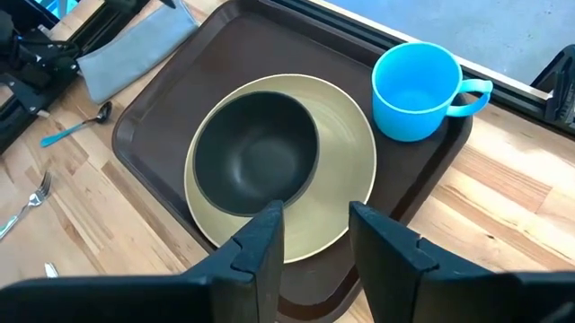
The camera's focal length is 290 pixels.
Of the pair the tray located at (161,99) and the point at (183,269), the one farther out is the tray located at (161,99).
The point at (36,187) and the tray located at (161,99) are 27.3 centimetres apart.
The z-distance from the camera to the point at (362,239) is 8.9 centimetres.
